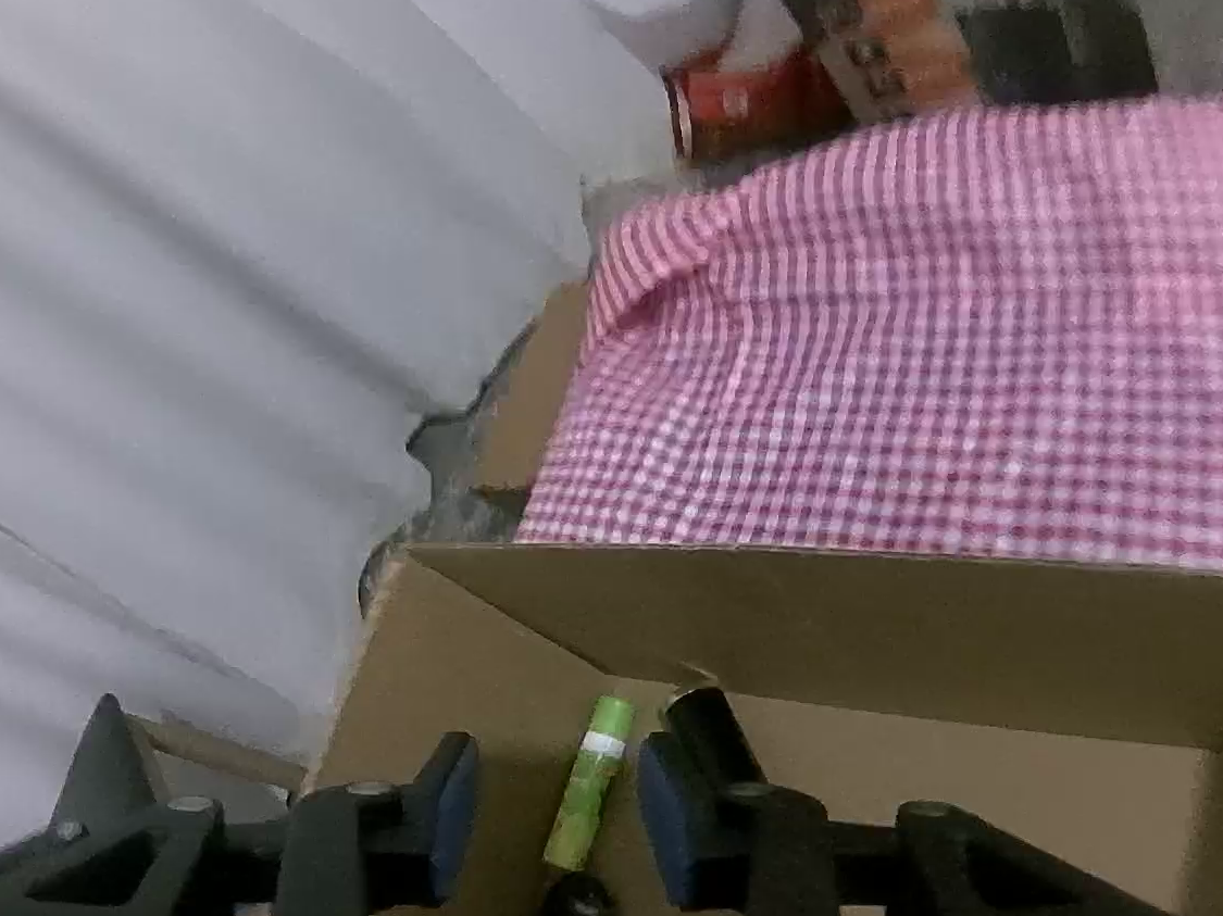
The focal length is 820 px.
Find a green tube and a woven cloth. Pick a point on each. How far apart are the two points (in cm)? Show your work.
Green tube: at (600, 749), depth ≈ 30.4 cm
Woven cloth: at (975, 331), depth ≈ 28.4 cm
Gap across the image ≈ 22.1 cm
Depth gap = 30.4 - 28.4 = 2.0 cm
Distance = √(gap across the image² + depth gap²) = √(22.1² + 2.0²) = 22.2 cm
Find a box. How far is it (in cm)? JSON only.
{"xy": [510, 454], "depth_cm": 93.3}
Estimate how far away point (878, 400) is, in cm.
30.4
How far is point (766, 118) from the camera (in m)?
1.053
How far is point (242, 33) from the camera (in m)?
0.940
